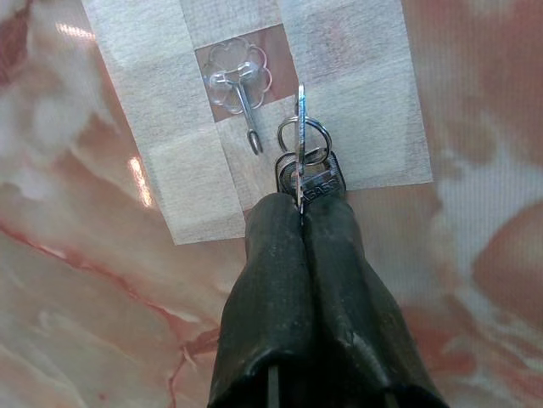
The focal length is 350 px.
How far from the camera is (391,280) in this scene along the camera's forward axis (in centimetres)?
13.4

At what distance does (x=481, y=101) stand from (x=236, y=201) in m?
0.090

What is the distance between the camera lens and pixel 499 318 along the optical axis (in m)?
0.132

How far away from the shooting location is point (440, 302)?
0.439ft

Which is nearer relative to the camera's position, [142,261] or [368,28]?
[368,28]

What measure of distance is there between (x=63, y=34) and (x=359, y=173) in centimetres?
12.0

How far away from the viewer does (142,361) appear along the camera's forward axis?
0.180 meters

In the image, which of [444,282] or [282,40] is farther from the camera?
[444,282]

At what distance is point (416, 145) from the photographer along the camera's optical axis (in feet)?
0.374

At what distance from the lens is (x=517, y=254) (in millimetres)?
122

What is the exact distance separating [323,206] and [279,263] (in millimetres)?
41

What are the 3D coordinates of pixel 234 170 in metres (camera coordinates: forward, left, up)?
(0.129, 0.017, 0.013)

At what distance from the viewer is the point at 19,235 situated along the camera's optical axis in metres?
0.164

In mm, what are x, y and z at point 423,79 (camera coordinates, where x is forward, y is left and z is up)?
(106, -45, 39)

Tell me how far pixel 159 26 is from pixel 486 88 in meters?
0.109

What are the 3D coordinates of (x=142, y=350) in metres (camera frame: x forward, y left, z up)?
(0.177, 0.071, -0.075)

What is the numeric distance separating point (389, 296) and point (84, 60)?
132 millimetres

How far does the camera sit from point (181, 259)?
150mm

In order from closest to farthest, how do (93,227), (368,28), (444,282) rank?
(368,28), (444,282), (93,227)

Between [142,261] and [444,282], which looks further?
[142,261]

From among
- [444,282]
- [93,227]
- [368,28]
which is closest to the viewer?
[368,28]

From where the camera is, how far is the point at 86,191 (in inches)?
5.77

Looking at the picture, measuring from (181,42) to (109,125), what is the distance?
4.4 cm
